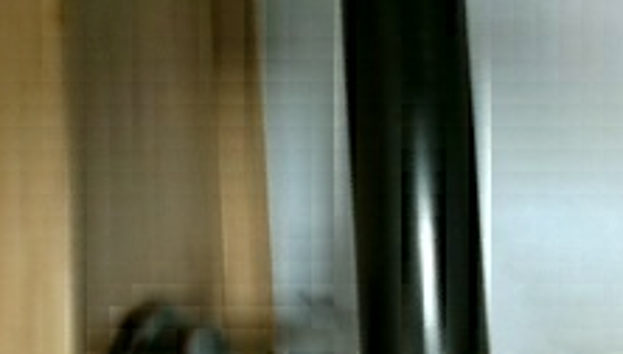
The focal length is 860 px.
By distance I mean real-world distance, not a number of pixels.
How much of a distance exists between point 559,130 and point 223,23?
90 mm

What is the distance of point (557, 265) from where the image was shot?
221 mm

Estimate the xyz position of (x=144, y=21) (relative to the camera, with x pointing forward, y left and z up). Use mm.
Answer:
(149, 29, 27)

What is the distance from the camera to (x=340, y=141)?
0.23 meters

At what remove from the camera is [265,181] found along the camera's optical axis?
0.23 m

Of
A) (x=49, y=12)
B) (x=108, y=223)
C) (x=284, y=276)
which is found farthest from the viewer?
(x=284, y=276)

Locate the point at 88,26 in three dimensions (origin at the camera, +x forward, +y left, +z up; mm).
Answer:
(119, 30, 20)

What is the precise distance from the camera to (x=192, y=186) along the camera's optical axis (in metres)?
0.18

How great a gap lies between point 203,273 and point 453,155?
2.84 inches

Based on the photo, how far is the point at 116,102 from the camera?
0.433 ft

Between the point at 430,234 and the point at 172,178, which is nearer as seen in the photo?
the point at 430,234

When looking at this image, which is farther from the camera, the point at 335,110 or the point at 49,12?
the point at 335,110

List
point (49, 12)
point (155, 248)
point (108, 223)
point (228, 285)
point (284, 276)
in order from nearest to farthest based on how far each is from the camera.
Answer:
point (49, 12) → point (108, 223) → point (155, 248) → point (228, 285) → point (284, 276)

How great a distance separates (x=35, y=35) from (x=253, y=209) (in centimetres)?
12.3

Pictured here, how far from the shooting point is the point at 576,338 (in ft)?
0.72

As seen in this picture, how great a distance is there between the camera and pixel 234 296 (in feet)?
0.69

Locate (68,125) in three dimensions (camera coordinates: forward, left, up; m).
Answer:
(0.102, 0.028, 0.006)

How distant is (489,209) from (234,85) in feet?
0.24

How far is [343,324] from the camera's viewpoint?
228 millimetres

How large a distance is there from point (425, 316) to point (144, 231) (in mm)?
48

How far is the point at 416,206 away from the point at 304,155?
95 millimetres

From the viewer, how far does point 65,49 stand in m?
0.10
